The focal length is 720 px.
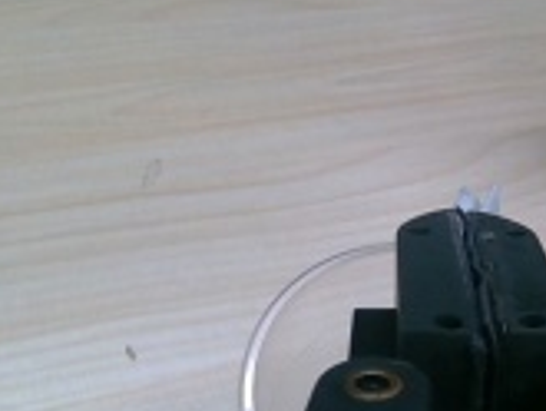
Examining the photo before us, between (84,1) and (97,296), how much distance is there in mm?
181

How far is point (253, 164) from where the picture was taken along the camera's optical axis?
303mm

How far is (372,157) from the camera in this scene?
30.9 centimetres

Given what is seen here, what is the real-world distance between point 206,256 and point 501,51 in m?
0.202

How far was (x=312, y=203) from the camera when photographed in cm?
28.9

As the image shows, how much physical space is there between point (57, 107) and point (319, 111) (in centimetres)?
11.0

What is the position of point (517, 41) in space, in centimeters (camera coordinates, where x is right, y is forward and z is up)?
(13.3, 37.7, 8.9)

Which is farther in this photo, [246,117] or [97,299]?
[246,117]

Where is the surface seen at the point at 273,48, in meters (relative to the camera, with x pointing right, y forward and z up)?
(0.002, 0.360, 0.076)

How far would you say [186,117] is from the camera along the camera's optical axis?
0.322 meters

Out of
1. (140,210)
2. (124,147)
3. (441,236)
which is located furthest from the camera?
(124,147)

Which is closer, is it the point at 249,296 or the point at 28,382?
the point at 28,382

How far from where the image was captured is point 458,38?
1.230 feet

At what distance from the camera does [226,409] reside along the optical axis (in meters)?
0.228

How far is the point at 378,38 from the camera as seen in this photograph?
371 mm

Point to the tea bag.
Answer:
(478, 200)

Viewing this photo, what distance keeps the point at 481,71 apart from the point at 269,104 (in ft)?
0.366

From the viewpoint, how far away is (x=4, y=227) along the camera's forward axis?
0.909 ft
